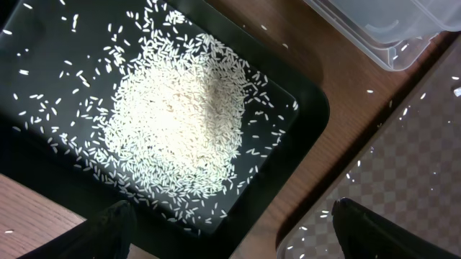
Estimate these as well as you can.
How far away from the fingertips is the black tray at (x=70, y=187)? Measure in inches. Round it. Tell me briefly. approx 7 inches
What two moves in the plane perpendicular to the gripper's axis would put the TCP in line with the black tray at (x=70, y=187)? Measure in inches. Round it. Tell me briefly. The gripper should go 5 inches left and 2 inches down.
